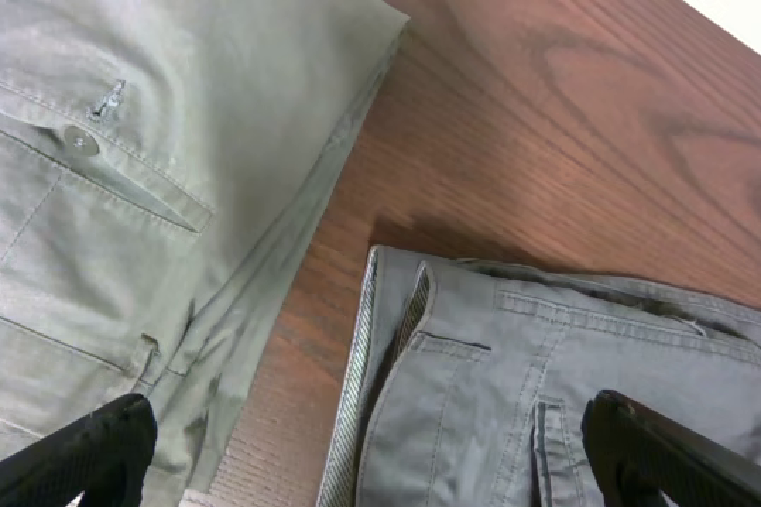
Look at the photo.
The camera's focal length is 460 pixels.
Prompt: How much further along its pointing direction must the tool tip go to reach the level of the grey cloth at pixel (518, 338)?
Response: Approximately 14.2 cm.

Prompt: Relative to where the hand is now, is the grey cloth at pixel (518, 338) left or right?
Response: Right.

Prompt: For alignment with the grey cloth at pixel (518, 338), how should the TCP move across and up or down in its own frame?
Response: 8.4 cm to the right, 8.5 cm down.

